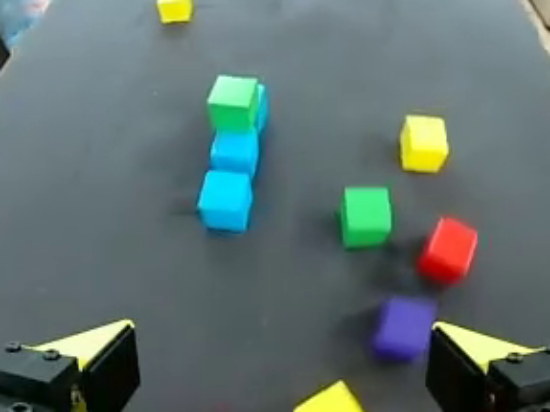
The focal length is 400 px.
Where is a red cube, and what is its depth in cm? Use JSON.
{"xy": [447, 257], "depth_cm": 24.3}
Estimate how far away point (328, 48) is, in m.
0.40
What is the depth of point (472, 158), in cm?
32.0
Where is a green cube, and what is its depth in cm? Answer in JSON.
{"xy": [366, 206], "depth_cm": 26.5}
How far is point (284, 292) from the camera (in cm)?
26.6
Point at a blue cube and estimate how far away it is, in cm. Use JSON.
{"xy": [227, 196], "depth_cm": 27.2}
